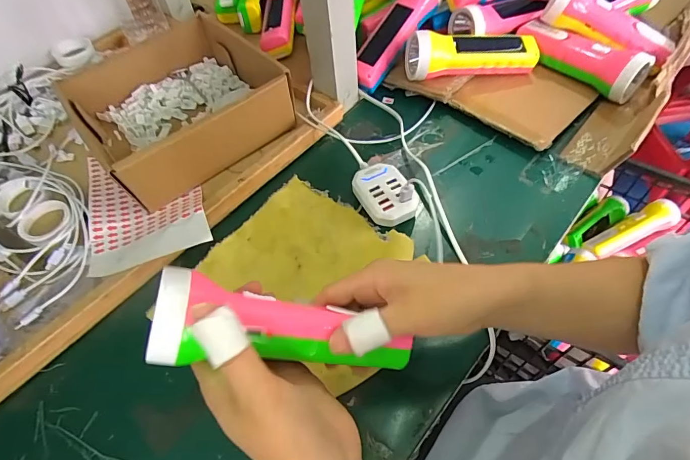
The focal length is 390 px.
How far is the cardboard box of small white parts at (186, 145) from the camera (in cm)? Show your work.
Opposite edges: (102, 165), (281, 63)
True size: about 24.2 cm
Size in the image = sqrt((281 - 102)^2 + (165 - 63)^2) = 206 px
Distance from the camera = focal length * true size / size in the image = 390 * 24.2 / 206 = 45.8 cm
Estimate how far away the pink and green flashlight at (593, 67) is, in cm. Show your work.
Opposite edges: (516, 31), (651, 72)
True size: about 17.4 cm
Size in the image = sqrt((651 - 516)^2 + (72 - 31)^2) = 141 px
Distance from the camera = focal length * true size / size in the image = 390 * 17.4 / 141 = 48.1 cm
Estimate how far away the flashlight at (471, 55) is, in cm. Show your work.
Opposite edges: (403, 55), (539, 55)
True size: about 17.0 cm
Size in the image = 539 - 403 = 136 px
Distance from the camera = focal length * true size / size in the image = 390 * 17.0 / 136 = 48.8 cm
